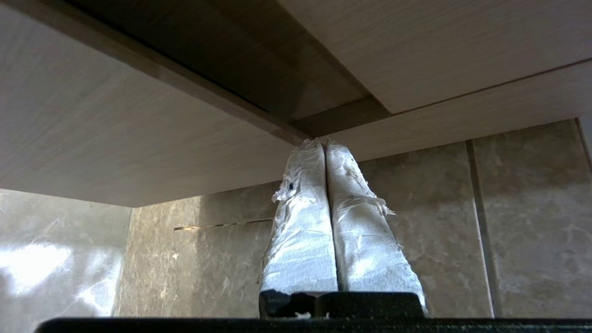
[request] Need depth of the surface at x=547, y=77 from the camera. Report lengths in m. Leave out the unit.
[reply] 0.167
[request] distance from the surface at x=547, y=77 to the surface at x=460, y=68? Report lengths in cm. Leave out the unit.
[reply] 5.3
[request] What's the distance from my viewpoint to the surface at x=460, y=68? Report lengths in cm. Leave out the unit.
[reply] 16.0
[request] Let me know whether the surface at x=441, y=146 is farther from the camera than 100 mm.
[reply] Yep.
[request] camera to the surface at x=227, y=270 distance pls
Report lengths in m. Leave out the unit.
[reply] 0.370
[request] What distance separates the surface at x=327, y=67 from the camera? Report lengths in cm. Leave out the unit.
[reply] 19.8
